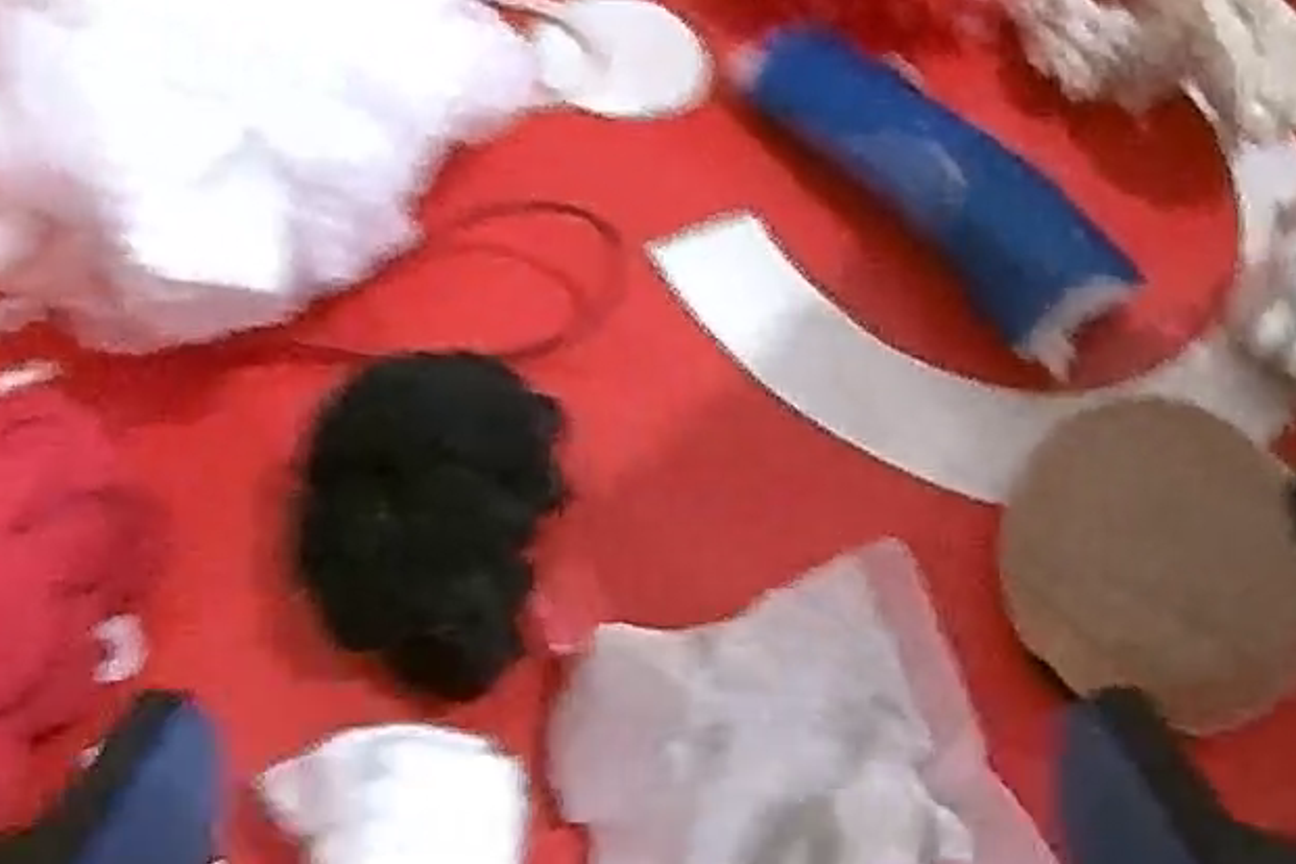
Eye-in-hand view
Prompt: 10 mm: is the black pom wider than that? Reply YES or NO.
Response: YES.

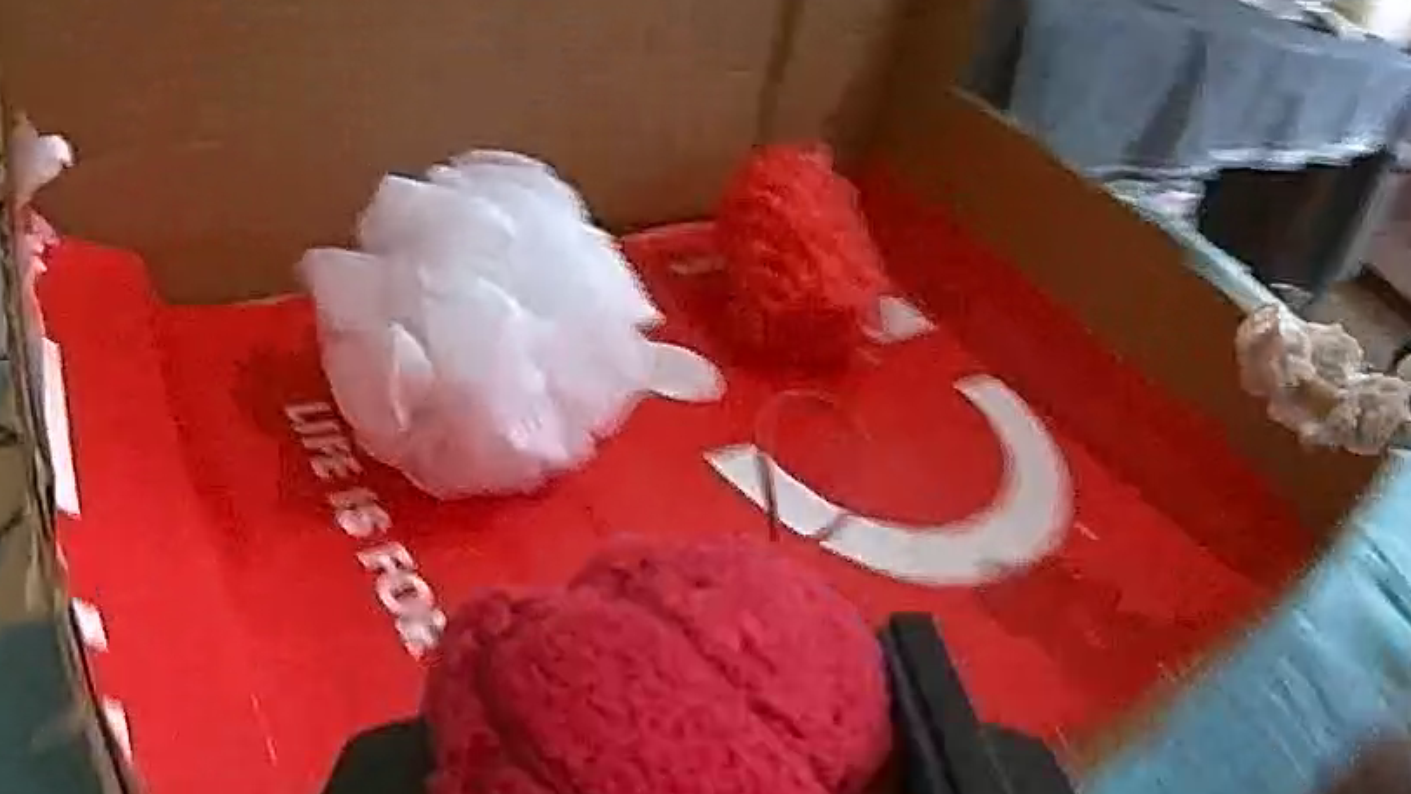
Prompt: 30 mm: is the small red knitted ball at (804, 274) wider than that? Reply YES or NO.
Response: YES.

